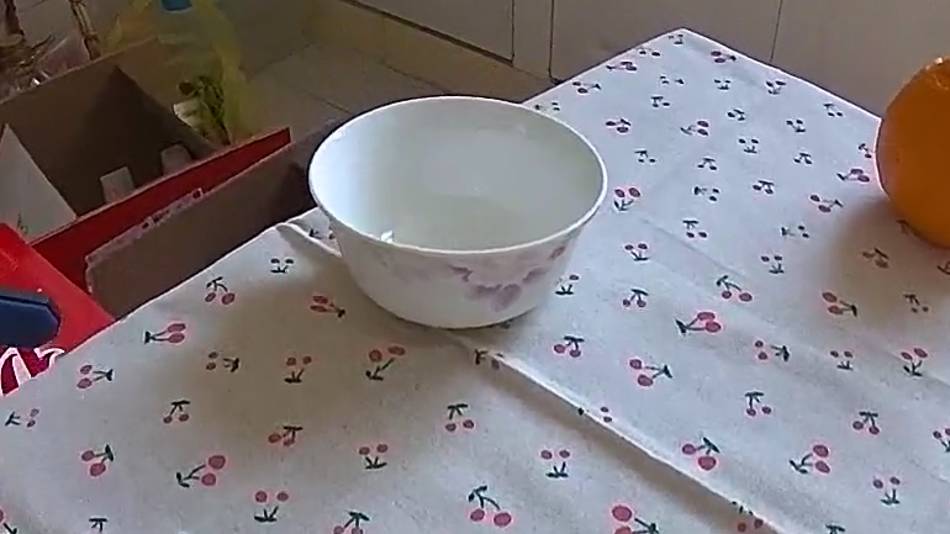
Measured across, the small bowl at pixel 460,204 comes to 10.3 centimeters.
